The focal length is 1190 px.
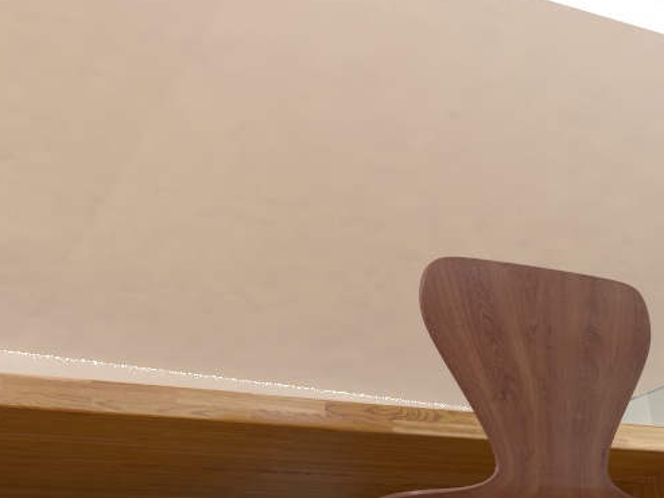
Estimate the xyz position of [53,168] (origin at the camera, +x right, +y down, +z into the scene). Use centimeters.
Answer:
(-141, -40, 615)

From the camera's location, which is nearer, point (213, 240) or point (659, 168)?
point (659, 168)

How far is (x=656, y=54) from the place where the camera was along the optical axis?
545cm

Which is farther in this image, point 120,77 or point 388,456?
point 120,77

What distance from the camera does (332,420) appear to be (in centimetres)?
184

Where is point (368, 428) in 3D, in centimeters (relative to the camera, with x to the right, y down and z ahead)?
(6, 28, 187)

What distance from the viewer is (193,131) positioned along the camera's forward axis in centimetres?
595

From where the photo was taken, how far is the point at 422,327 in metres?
8.29

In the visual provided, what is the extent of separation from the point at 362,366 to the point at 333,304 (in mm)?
1156

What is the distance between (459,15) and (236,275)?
273cm

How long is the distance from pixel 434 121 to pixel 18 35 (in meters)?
2.02

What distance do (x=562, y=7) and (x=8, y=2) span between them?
2.31m

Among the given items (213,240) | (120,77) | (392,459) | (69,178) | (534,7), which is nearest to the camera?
(392,459)

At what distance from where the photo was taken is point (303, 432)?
72.5 inches

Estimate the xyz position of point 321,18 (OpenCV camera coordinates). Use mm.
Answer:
(-45, -995, 5226)

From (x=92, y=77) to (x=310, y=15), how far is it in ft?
3.46

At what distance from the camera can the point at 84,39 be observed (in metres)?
5.23

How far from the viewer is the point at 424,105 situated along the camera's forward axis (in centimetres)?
584

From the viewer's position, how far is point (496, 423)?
1.54 metres

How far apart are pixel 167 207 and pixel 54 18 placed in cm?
171

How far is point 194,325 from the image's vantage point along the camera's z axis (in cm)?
803

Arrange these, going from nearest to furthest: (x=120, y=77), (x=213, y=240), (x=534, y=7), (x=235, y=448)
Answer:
1. (x=235, y=448)
2. (x=534, y=7)
3. (x=120, y=77)
4. (x=213, y=240)

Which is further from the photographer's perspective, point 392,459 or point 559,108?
point 559,108
